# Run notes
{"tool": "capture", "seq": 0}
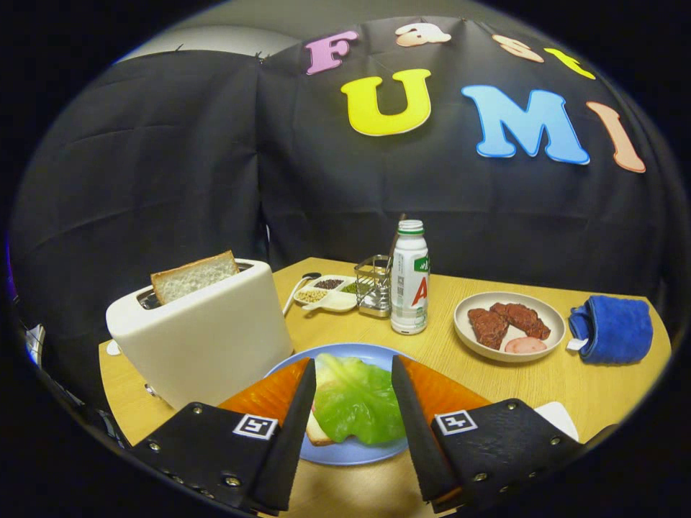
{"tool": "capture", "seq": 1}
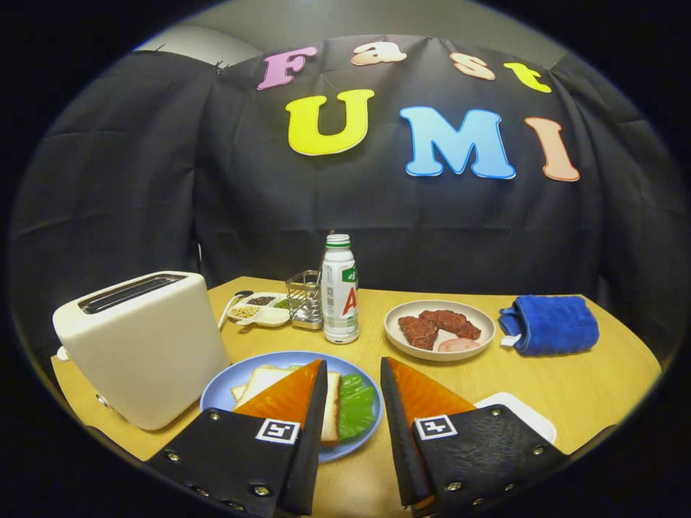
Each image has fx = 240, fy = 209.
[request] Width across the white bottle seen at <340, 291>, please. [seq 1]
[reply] 5.9 centimeters
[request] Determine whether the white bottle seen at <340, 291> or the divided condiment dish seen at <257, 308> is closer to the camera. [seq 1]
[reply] The white bottle
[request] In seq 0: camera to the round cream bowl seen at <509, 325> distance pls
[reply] 33.1 centimeters
